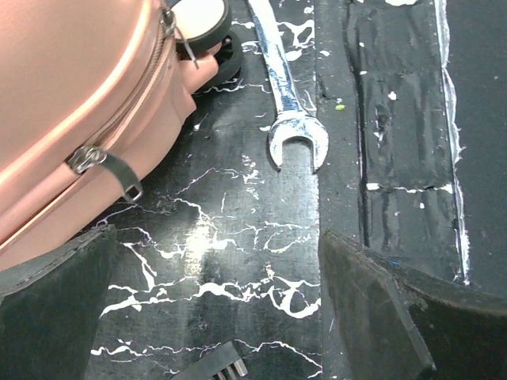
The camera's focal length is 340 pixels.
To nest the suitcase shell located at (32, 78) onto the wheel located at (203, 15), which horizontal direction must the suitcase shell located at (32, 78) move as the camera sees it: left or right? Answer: Right
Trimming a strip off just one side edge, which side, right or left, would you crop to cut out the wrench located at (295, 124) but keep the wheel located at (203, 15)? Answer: Right
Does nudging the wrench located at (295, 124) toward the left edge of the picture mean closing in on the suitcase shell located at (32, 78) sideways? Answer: Yes
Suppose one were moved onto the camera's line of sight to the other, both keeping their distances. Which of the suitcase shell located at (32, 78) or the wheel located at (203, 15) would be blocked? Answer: The wheel
